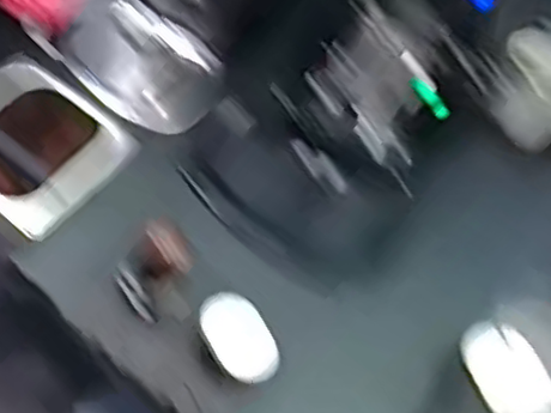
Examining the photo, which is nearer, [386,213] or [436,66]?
[436,66]

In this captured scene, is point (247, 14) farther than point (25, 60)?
Yes

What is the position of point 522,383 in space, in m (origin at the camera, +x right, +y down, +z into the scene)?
(0.200, 0.154, 0.713)

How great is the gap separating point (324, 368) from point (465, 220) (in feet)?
0.694

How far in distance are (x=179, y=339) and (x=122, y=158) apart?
211 mm

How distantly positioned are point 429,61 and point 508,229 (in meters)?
0.209

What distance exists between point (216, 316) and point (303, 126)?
297 millimetres

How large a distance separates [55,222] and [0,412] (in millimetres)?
1050

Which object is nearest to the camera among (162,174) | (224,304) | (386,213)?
(224,304)

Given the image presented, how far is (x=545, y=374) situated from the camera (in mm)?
720

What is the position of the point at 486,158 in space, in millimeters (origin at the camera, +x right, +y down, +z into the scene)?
(209, -49, 874)

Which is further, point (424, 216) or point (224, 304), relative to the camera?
point (424, 216)

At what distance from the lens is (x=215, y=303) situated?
0.675 m

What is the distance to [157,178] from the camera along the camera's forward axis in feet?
2.569

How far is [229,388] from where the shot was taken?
0.689 metres

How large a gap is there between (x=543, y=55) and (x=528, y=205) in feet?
0.574

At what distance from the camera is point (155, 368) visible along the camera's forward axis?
27.18 inches

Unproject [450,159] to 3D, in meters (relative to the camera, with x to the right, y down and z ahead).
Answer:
(0.175, -0.049, 0.874)

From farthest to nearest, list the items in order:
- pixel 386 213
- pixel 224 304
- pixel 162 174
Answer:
1. pixel 386 213
2. pixel 162 174
3. pixel 224 304

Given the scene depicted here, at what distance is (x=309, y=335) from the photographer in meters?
0.806

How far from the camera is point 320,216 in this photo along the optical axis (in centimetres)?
84.6

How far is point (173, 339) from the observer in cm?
69.7

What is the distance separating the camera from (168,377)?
690 mm
